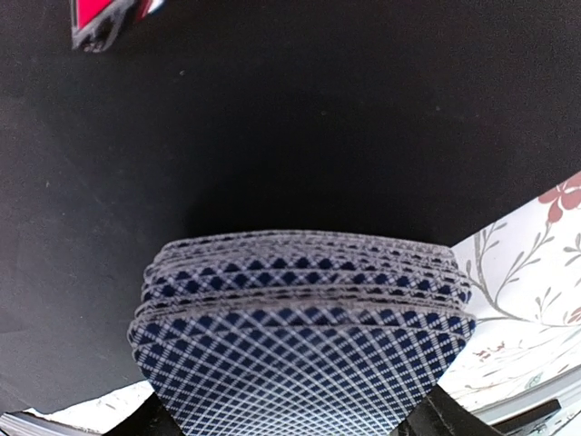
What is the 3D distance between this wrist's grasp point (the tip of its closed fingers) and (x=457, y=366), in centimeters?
6.3

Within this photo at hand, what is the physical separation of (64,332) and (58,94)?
87mm

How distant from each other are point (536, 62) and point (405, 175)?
0.122 feet

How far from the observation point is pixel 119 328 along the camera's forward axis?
8.1cm

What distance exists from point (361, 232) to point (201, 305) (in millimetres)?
35

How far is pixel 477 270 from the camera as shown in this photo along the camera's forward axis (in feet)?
0.23

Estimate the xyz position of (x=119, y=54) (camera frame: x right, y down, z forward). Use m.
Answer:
(-0.030, -0.028, 0.043)

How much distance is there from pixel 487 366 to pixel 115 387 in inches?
6.32

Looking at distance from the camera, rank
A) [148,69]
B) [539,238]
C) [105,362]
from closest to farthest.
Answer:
[148,69] < [539,238] < [105,362]

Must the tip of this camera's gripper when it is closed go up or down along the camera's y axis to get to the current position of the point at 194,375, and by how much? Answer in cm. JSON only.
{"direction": "up", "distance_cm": 2.3}

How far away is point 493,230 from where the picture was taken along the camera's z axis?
0.207ft

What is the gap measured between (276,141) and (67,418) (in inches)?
9.98

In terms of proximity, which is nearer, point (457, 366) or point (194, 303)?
point (194, 303)

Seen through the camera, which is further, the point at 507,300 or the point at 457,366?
the point at 457,366

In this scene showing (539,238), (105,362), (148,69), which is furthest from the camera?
(105,362)

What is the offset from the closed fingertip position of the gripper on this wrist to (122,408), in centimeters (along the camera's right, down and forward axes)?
(-9.0, 4.7, 2.9)

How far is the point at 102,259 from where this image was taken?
2.63 inches

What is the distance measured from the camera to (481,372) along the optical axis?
0.10 m

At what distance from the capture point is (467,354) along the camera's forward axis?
0.09 m

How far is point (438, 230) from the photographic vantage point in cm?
6.2

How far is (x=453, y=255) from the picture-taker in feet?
0.20

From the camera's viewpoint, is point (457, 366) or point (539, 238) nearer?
point (539, 238)

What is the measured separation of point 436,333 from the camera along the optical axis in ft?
0.16

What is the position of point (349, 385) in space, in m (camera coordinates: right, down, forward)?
(0.011, 0.033, 0.053)

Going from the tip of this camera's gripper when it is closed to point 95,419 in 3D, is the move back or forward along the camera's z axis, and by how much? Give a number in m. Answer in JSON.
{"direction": "forward", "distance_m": 0.048}

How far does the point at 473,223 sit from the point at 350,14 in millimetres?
50

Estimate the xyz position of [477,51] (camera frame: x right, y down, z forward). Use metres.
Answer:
(0.033, -0.029, 0.042)
